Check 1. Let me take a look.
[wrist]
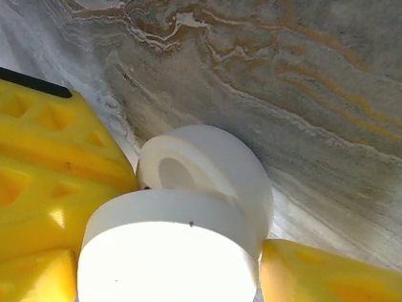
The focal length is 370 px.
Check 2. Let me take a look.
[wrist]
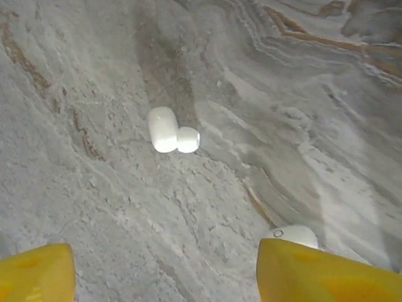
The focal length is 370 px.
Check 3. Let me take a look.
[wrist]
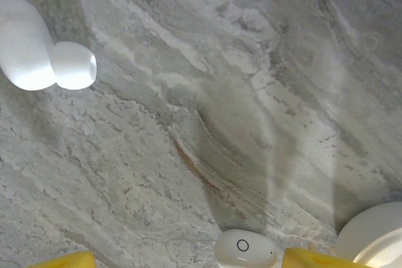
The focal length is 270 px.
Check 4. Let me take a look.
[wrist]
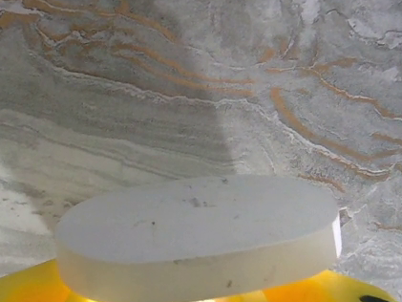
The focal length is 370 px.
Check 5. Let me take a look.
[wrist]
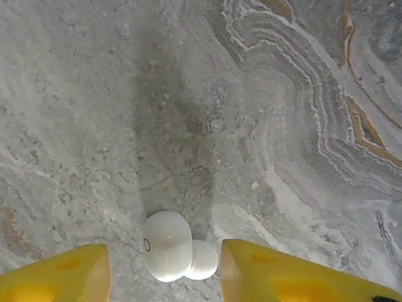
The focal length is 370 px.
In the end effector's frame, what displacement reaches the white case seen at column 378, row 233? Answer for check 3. right 0.062 m; up 0.014 m; back 0.002 m
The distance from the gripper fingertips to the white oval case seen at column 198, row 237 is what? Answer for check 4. around 0.032 m
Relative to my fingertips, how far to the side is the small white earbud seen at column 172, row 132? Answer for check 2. right 0.004 m
